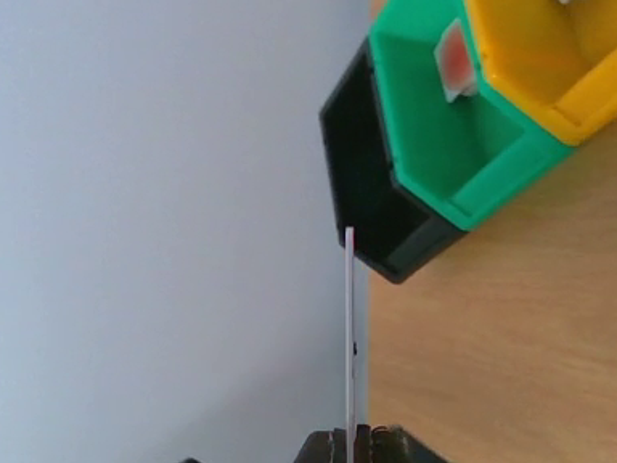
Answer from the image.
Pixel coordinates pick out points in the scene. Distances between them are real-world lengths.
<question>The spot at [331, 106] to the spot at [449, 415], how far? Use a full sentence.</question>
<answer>The distance from the spot at [331, 106] to the spot at [449, 415] is 30.3 cm.</answer>
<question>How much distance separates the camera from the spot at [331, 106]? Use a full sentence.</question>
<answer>The z-distance from the camera to the spot at [331, 106] is 60.7 cm.</answer>
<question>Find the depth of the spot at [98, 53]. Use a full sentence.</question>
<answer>The distance from the camera to the spot at [98, 53] comes out to 67.6 cm.</answer>
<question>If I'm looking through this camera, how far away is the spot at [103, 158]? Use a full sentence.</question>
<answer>The estimated depth of the spot at [103, 158] from the camera is 67.6 cm.</answer>
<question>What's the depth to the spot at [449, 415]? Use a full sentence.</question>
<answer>The camera sees the spot at [449, 415] at a depth of 53.8 cm.</answer>
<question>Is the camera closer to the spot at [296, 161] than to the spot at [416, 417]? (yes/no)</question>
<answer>no</answer>
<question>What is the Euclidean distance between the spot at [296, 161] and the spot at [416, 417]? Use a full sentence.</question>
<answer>Going straight from the spot at [296, 161] to the spot at [416, 417] covers 32.5 cm.</answer>
